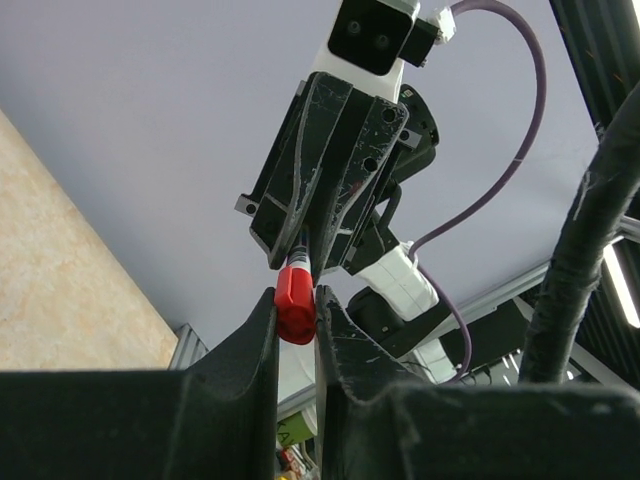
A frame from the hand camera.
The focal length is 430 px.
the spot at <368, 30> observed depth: 24.7 cm.
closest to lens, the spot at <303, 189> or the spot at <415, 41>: The spot at <303, 189>.
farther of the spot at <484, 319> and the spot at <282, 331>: The spot at <484, 319>.
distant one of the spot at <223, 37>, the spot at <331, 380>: The spot at <223, 37>.
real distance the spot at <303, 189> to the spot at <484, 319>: 100.1 cm.
